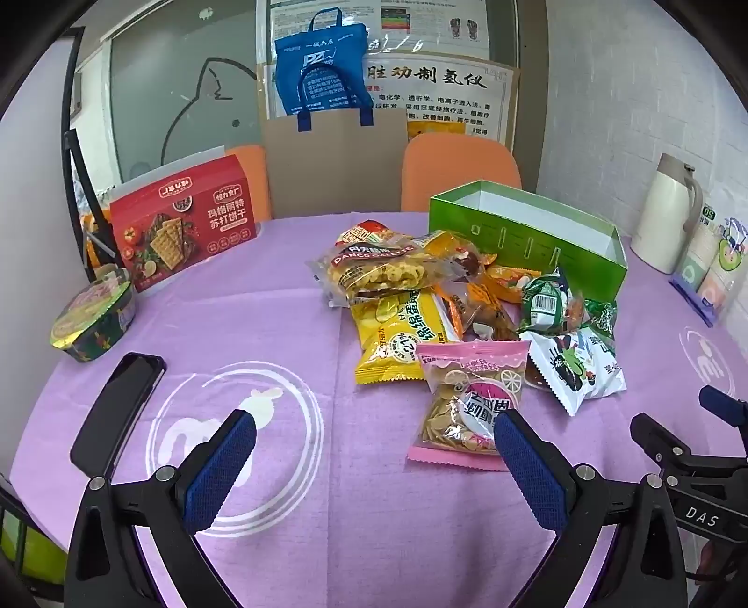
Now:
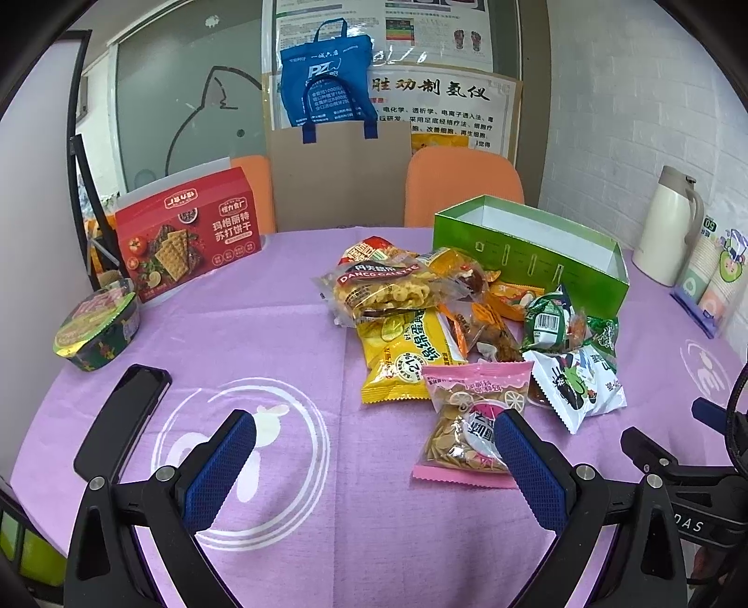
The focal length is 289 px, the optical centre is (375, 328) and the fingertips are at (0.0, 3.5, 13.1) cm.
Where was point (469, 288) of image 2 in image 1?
[465, 269]
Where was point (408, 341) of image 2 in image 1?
[402, 321]
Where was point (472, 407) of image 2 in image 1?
[468, 386]
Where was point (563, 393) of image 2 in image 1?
[561, 374]
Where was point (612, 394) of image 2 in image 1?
[611, 376]
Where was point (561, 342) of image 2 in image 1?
[559, 324]
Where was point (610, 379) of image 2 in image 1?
[609, 361]
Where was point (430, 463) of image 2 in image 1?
[425, 444]
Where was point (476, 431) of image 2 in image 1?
[473, 411]
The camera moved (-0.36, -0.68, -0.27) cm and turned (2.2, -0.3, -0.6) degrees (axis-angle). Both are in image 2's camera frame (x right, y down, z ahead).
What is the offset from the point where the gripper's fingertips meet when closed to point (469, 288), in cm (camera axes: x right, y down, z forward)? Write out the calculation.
Same point in image 1: (465, 269)
Lens distortion: small
Corrected for the turn = (465, 269) rotated by (-2.2, 0.3, 0.6) degrees = (467, 281)
Shift in y = 281 − 288 = -7 px, too small to triangulate
Estimated depth ≈ 28.1 cm
Right of the camera ≈ 9.6 cm
Down from the camera ≈ -4.0 cm
From the fingertips = (right, down, depth) − fingertips = (9.6, -4.0, 28.1) − (0.0, 3.5, 13.1) = (9.6, -7.5, 15.0) cm
Between the fingers? no
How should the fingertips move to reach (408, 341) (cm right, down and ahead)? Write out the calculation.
Same point in image 1: (402, 321)
Lens distortion: small
Corrected for the turn = (402, 321) rotated by (-2.2, 0.3, 0.6) degrees = (404, 332)
Shift in y = 332 − 341 = -9 px, too small to triangulate
Estimated depth ≈ 22.0 cm
Right of the camera = (x − centre x) × depth ÷ focal length = (408 − 375) × 22.0 ÷ 289 = 2.5 cm
Down from the camera = (y − centre y) × depth ÷ focal length = (341 − 328) × 22.0 ÷ 289 = 1.0 cm
From the fingertips = (right, down, depth) − fingertips = (2.5, 1.0, 22.0) − (0.0, 3.5, 13.1) = (2.5, -2.5, 8.9) cm
Between the fingers? no
